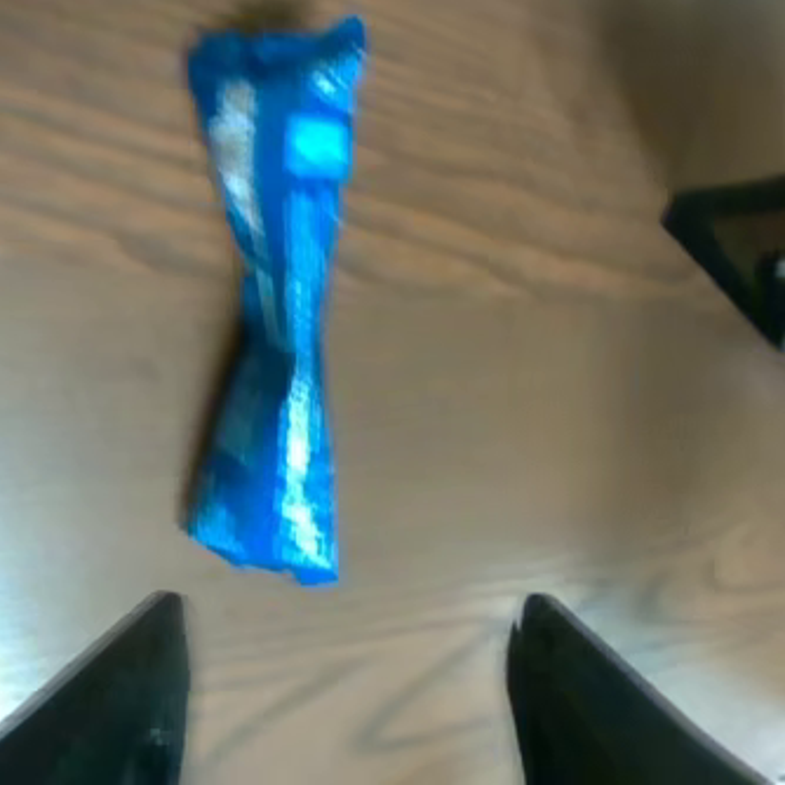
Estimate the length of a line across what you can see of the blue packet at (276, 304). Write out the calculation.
Actual size ~ 18.8 cm
Opposite edges: (276, 34), (276, 569)
Apparent size = 569 - 34 = 535 px
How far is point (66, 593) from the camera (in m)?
0.27
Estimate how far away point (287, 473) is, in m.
0.27
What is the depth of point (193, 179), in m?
0.27
